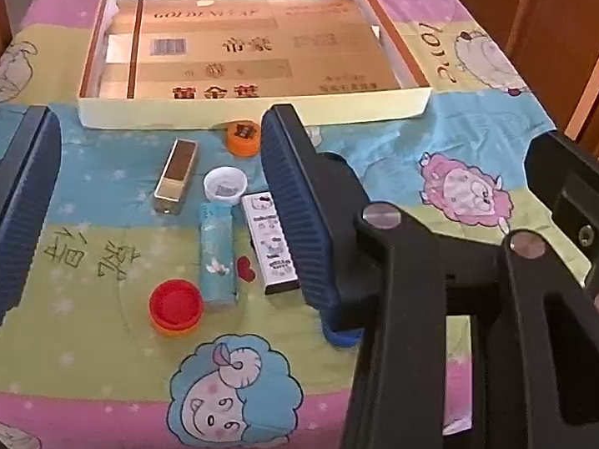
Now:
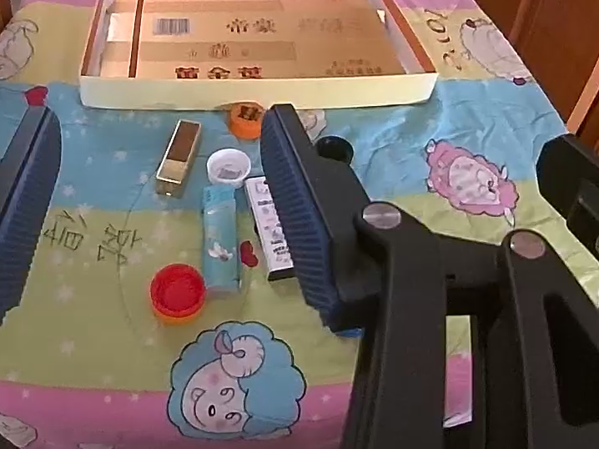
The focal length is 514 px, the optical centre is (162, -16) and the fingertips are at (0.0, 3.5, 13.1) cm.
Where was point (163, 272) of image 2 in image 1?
[161, 287]
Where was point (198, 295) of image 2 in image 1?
[196, 308]
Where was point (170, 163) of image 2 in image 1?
[168, 182]
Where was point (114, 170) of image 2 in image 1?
[113, 188]
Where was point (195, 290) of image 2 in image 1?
[193, 304]
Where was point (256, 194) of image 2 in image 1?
[252, 210]
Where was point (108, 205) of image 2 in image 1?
[106, 222]
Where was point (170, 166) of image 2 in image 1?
[168, 185]
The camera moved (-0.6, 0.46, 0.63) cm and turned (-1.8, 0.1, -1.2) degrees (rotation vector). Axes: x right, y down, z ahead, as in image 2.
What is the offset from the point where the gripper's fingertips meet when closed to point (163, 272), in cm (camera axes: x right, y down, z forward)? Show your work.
In image 1: (161, 287)
Lens distortion: too large to triangulate
Depth by eye ≈ 25.5 cm
Right of the camera ≈ 0.0 cm
Down from the camera ≈ 16.1 cm
From the fingertips = (right, down, depth) − fingertips = (0.0, 16.1, 25.5) − (0.0, 3.5, 13.1) = (0.0, 12.6, 12.4) cm
Between the fingers? no
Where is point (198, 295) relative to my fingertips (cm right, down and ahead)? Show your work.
In image 1: (196, 308)
Lens distortion: too large to triangulate
Depth by eye ≈ 24.6 cm
Right of the camera ≈ 2.0 cm
Down from the camera ≈ 17.1 cm
From the fingertips = (right, down, depth) − fingertips = (2.0, 17.1, 24.6) − (0.0, 3.5, 13.1) = (2.0, 13.6, 11.5) cm
Between the fingers? no
